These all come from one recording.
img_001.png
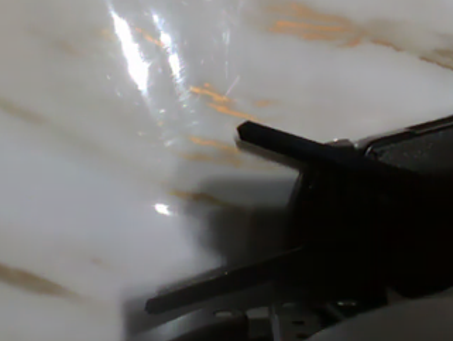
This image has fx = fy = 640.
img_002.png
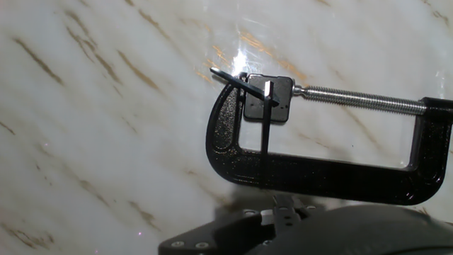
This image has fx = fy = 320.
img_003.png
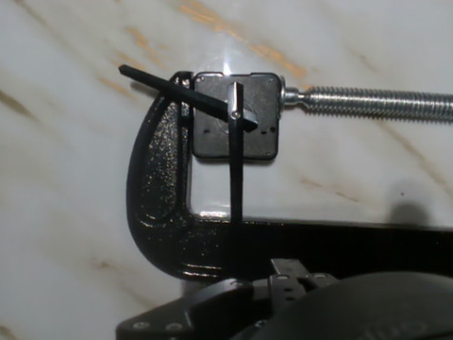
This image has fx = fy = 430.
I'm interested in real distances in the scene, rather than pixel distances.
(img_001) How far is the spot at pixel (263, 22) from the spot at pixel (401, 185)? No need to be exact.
78mm
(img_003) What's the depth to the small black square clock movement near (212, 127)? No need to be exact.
270mm
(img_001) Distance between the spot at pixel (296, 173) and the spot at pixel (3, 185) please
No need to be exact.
111mm
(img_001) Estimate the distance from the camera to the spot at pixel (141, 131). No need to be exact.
237mm
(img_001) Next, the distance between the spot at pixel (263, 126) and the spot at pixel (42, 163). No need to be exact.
83mm
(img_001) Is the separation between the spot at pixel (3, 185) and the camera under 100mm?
no
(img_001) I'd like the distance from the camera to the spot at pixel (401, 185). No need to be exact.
215mm
